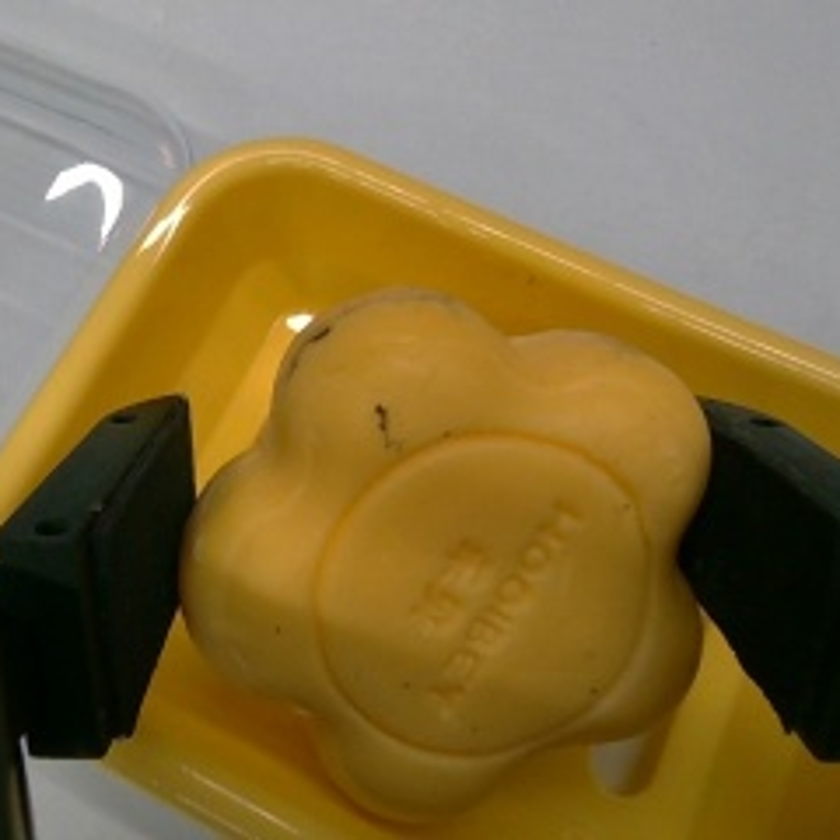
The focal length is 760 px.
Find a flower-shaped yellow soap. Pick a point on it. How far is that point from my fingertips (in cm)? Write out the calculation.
Where the fingertips would meet: at (426, 464), depth ≈ 11.2 cm
Flower-shaped yellow soap: at (435, 589), depth ≈ 7.3 cm
Forward = object depth - fingertip depth = 7.3 - 11.2 = -3.9 cm
Right of the fingertips ≈ -0.2 cm
Down from the fingertips ≈ 1.0 cm
Total distance = √(forward² + right² + down²) = √((-3.9)² + (-0.2)² + 1.0²) = 4.0 cm
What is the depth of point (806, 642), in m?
0.071
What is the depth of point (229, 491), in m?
0.078
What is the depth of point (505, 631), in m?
0.073
